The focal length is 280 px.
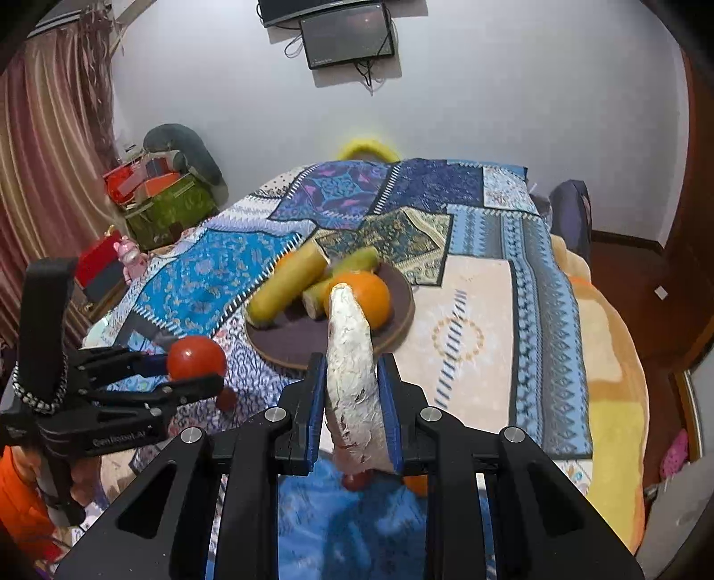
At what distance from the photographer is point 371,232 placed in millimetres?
443

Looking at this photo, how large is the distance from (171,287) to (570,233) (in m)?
1.467

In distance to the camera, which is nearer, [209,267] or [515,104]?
[209,267]

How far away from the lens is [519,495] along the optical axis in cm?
4.0

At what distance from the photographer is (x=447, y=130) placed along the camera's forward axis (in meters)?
1.074

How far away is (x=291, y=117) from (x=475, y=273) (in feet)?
4.278

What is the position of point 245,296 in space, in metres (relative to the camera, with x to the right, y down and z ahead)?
(-0.144, 0.001, 0.367)

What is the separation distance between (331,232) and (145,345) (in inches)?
14.72

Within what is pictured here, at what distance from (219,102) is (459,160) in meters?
1.386

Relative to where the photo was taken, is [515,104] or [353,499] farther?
[515,104]

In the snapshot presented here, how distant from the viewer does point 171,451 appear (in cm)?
5.2

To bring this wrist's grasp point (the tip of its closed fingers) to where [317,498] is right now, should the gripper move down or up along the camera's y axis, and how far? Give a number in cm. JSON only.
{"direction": "down", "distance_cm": 12.1}

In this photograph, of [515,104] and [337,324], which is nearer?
[337,324]

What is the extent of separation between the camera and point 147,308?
36.9 centimetres

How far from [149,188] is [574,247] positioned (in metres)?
2.153

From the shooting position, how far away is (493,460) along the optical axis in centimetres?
5.6

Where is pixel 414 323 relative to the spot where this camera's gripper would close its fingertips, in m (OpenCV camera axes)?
(0.069, -0.007, 0.158)

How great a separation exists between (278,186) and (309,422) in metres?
0.611

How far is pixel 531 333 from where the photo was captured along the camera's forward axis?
0.798ft

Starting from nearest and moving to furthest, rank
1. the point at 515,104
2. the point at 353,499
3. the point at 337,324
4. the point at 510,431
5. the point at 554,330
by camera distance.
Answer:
the point at 510,431 → the point at 337,324 → the point at 353,499 → the point at 554,330 → the point at 515,104

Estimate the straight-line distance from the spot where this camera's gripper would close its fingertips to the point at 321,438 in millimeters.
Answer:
120

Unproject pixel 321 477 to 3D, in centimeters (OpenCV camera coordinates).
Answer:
(-2.2, 14.5, 18.5)

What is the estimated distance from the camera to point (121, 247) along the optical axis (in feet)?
2.489

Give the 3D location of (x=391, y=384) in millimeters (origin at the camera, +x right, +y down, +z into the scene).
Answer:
(15, 30, 90)

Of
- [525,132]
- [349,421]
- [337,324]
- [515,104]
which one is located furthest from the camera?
[525,132]

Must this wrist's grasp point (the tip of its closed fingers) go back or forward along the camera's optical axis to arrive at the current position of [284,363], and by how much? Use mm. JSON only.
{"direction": "forward", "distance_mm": 125}

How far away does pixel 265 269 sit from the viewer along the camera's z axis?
1.356 feet
